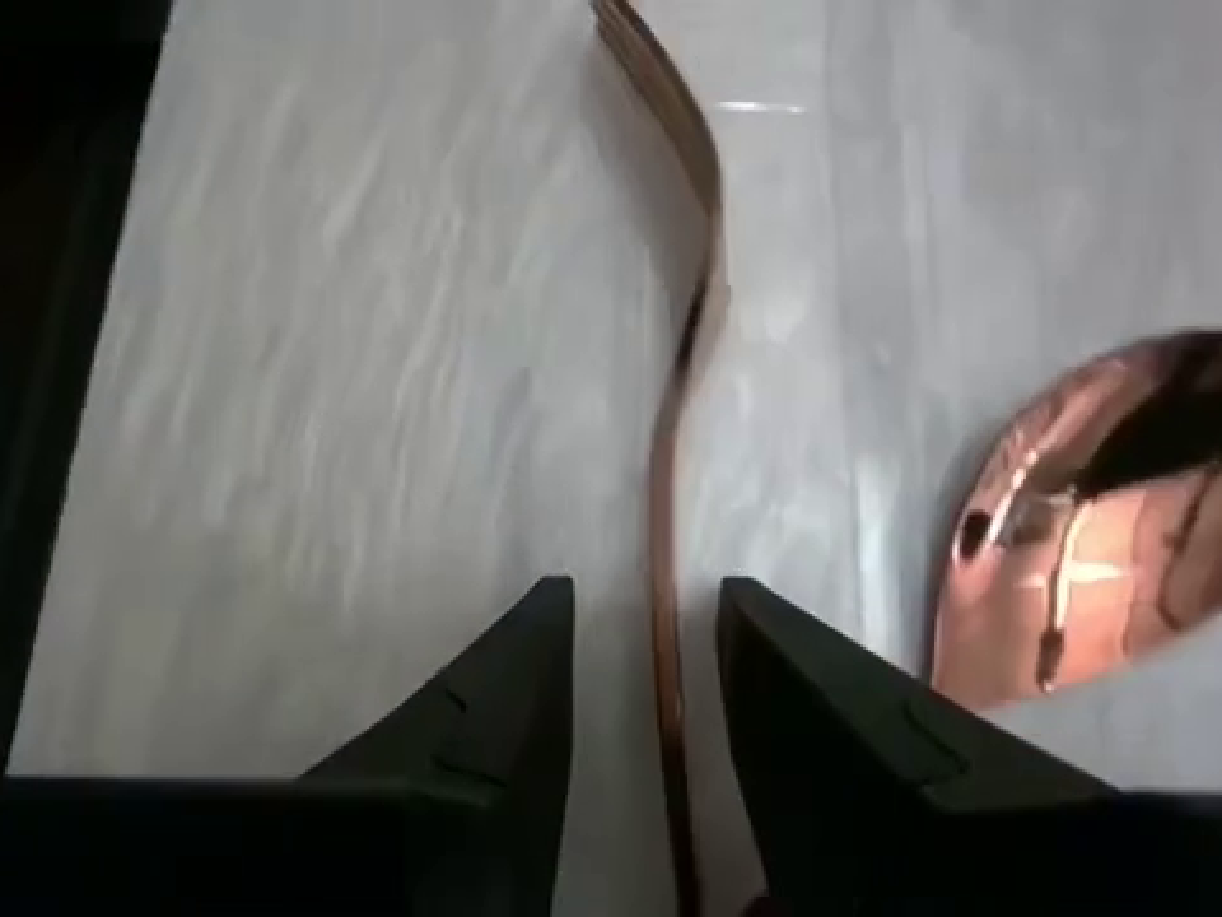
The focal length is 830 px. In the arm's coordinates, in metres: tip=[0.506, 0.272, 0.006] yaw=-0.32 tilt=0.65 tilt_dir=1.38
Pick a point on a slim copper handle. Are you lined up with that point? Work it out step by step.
Slim copper handle: at (665, 520)
Going straight down, the gripper lands at: (649, 601)
Gap right in the picture ≈ 0.003 m
Gap up in the picture ≈ 0.011 m
Picture right, in the arm's axes = (cos(yaw), sin(yaw)) = (cos(-0.32), sin(-0.32)) = (0.949, -0.315)
Picture up, in the arm's axes = (-sin(yaw), cos(yaw)) = (0.315, 0.949)
Move = gap right × picture right + gap up × picture up = 0.003 × (0.949, -0.315) + 0.011 × (0.315, 0.949) = (0.006, 0.009) m
New position = tip + move = (0.506, 0.272) + (0.006, 0.009) = (0.512, 0.281) m
Length of the move = √(0.006² + 0.009²) = 0.011 m
Lined up (within 0.02 m)? 0.011 < 0.02, so yes
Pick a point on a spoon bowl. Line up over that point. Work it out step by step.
Spoon bowl: at (1131, 510)
Going straight down, the gripper lands at: (649, 601)
Gap right in the picture ≈ 0.060 m
Gap up in the picture ≈ 0.010 m
Picture right, in the arm's axes = (cos(yaw), sin(yaw)) = (cos(-0.32), sin(-0.32)) = (0.949, -0.315)
Picture up, in the arm's axes = (-sin(yaw), cos(yaw)) = (0.315, 0.949)
Move = gap right × picture right + gap up × picture up = 0.060 × (0.949, -0.315) + 0.010 × (0.315, 0.949) = (0.060, -0.009) m
New position = tip + move = (0.506, 0.272) + (0.060, -0.009) = (0.566, 0.263) m
Length of the move = √(0.060² + (-0.009)²) = 0.061 m
Lined up before the move (within 0.02 m)? 0.061 ≥ 0.02, so no
